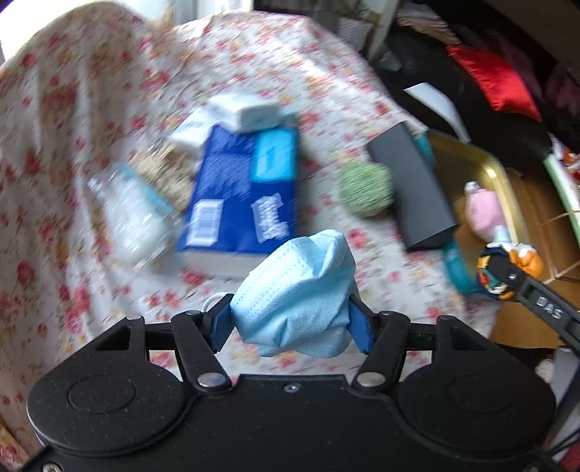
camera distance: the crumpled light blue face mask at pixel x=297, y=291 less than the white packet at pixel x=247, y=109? Yes
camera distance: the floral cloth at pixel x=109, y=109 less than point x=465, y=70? Yes
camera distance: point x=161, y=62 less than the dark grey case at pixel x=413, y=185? No
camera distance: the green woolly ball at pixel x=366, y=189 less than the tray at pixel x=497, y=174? Yes
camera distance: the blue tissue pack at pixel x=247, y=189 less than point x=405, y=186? Yes
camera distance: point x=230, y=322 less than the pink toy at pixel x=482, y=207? Yes
